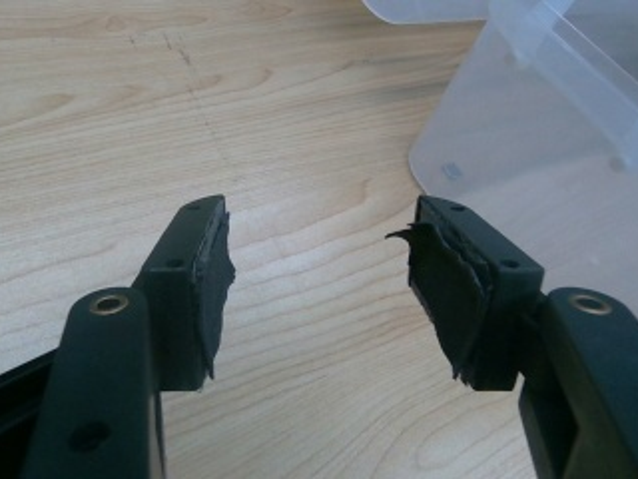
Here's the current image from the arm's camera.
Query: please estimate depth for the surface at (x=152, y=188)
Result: It's 20.0 centimeters away.
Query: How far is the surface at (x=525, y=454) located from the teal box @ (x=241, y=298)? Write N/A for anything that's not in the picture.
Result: N/A
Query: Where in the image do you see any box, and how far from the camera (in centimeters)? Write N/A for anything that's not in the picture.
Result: (x=555, y=150), 17.9 centimeters
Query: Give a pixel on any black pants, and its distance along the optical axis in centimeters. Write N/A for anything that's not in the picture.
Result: N/A
